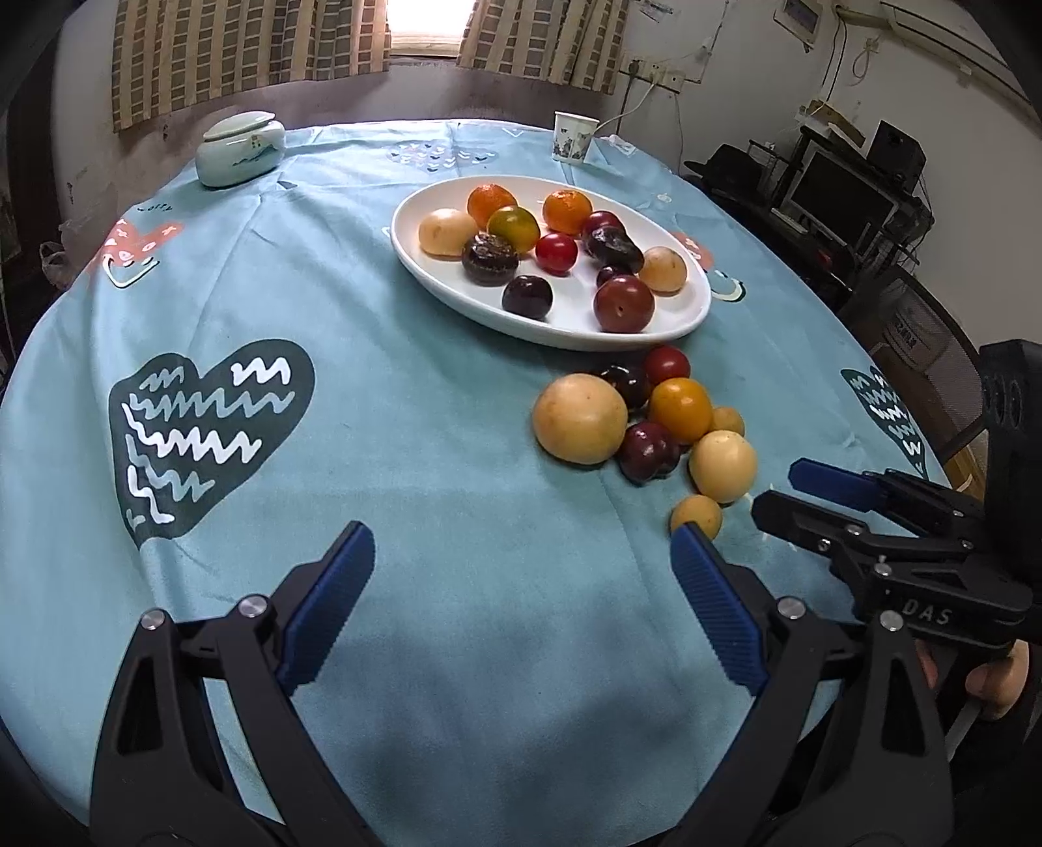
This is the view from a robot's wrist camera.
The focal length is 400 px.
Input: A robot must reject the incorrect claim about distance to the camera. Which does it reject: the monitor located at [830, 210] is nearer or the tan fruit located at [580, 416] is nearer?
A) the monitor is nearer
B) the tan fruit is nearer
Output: A)
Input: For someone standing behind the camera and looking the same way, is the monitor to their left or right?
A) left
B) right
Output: B)
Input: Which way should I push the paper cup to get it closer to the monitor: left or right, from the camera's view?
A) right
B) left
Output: A)
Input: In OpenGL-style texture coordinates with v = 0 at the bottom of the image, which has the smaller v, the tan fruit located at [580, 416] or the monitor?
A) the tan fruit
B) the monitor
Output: A)
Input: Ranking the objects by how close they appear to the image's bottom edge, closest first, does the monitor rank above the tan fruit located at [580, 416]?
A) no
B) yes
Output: A)
